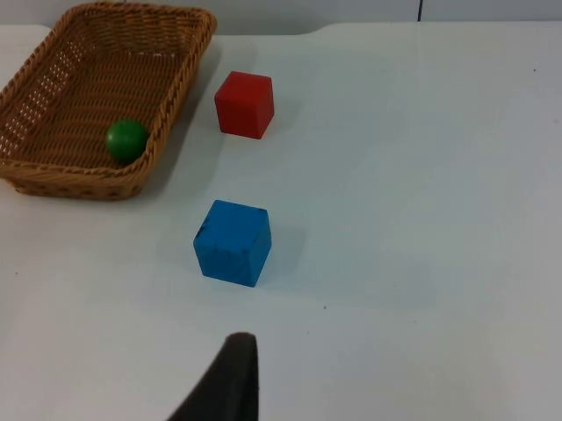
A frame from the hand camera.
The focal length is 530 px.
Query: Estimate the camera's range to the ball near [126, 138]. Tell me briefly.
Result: The depth of the ball near [126, 138] is 0.526 meters.
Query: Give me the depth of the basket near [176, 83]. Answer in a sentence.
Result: The z-distance from the camera to the basket near [176, 83] is 0.556 meters.
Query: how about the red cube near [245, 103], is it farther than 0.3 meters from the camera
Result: Yes.
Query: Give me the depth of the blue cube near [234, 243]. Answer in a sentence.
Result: The distance between the lens and the blue cube near [234, 243] is 0.429 meters.
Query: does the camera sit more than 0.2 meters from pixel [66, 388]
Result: Yes.
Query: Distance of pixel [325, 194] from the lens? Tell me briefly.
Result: Pixel [325, 194] appears at a camera distance of 0.525 meters.
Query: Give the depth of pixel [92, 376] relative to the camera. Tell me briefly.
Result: Pixel [92, 376] lies at roughly 0.417 meters from the camera.
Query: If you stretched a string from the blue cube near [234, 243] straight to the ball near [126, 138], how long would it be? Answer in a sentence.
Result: The actual distance between the blue cube near [234, 243] and the ball near [126, 138] is close to 0.179 meters.
